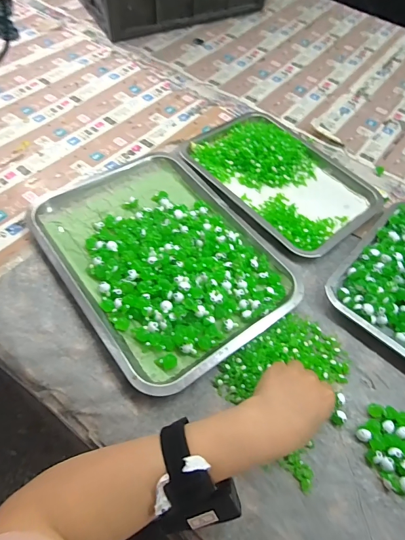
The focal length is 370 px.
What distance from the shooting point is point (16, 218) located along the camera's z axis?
0.54 m

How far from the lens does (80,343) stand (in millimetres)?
443

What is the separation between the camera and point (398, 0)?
1.29 metres

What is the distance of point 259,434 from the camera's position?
31.0 cm

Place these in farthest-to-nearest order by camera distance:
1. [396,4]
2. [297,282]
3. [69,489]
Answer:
[396,4] → [297,282] → [69,489]

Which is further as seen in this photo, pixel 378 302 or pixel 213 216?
pixel 213 216

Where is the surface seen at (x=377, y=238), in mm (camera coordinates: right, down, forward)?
(260, -47, 546)

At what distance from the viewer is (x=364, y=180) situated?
2.072 feet

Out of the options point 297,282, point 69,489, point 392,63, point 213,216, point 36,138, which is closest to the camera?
point 69,489

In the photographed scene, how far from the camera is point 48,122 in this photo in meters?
0.67

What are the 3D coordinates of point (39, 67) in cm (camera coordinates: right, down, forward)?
(-34.3, -42.7, 77.3)

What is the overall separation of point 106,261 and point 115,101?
15.37 inches

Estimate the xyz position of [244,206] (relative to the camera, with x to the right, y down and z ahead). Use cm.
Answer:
(6.5, -9.8, 56.8)

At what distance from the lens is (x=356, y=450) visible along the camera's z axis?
0.40m

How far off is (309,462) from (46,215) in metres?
0.47

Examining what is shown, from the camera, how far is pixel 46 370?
0.42 metres

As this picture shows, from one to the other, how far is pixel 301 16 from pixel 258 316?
0.91m

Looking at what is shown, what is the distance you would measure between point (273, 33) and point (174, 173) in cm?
56.4

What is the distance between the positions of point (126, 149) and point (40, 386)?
0.42 m

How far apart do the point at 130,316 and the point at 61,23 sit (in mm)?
805

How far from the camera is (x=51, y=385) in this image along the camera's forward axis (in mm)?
413

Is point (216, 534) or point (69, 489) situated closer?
point (69, 489)

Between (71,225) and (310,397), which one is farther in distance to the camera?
(71,225)
